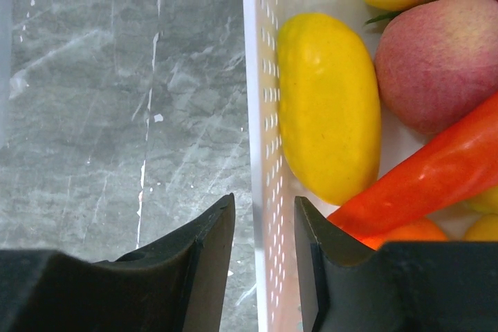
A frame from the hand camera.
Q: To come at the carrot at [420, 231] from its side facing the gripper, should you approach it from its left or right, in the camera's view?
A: left
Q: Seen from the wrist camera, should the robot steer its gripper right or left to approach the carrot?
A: right
